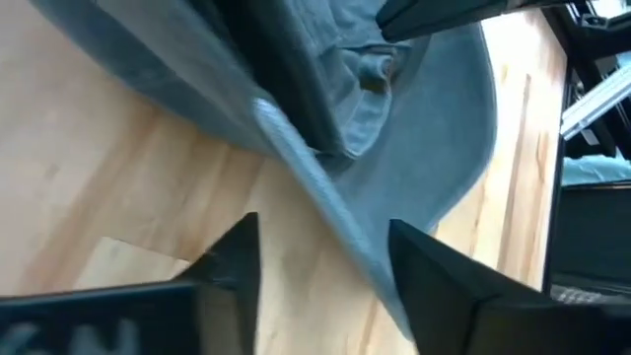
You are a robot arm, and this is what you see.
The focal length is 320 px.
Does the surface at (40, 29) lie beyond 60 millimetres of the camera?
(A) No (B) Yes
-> B
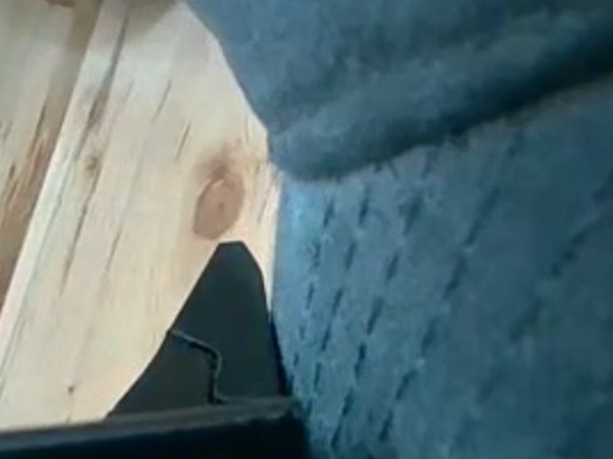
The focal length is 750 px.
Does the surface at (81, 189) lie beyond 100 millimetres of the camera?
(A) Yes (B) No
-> A
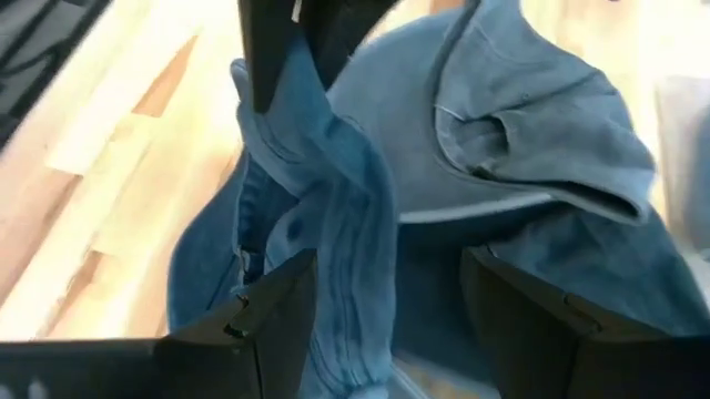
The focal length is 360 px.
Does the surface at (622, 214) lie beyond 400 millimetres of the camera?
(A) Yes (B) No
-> B
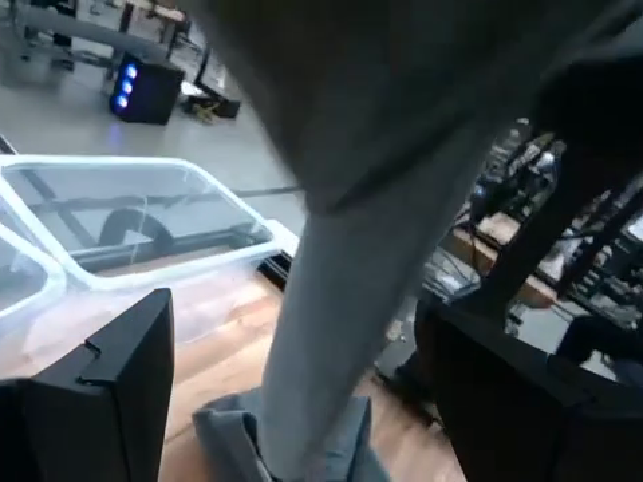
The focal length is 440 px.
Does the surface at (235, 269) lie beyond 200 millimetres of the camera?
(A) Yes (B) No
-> A
